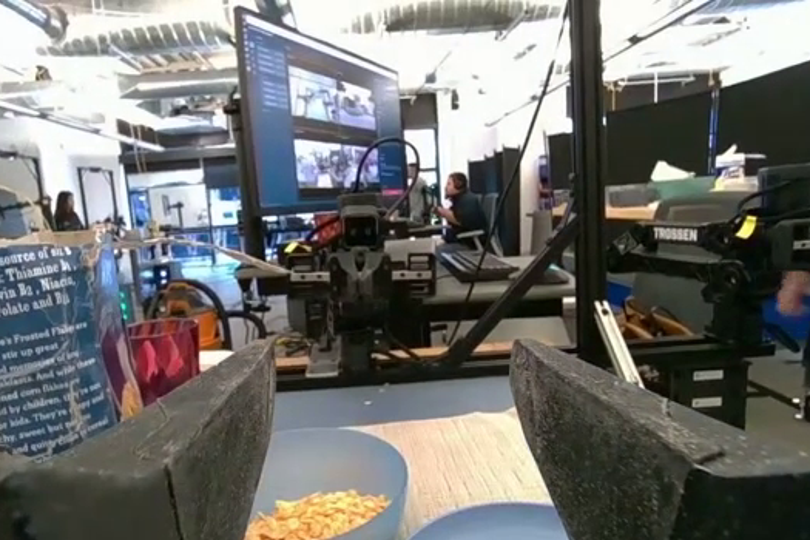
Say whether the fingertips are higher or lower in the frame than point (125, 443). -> Higher.
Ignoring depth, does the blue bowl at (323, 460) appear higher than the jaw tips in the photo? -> No.
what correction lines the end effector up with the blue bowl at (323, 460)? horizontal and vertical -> 2 inches to the left, 10 inches down.
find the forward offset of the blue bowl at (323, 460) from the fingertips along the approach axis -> 11 inches.
